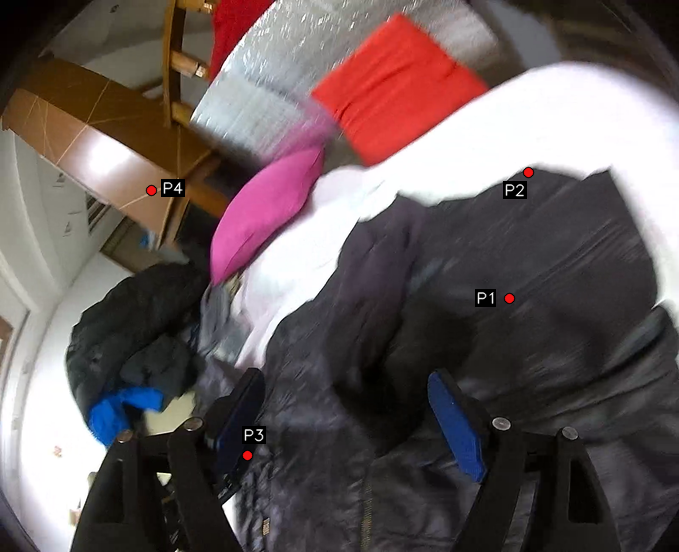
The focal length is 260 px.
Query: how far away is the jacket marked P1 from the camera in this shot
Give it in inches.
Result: 6.4
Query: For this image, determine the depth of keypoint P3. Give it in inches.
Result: 12.0
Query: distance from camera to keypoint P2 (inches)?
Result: 7.1
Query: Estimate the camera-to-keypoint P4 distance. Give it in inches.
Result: 29.3
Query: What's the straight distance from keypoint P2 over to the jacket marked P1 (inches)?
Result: 5.2
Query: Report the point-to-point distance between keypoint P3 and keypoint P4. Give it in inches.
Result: 38.7
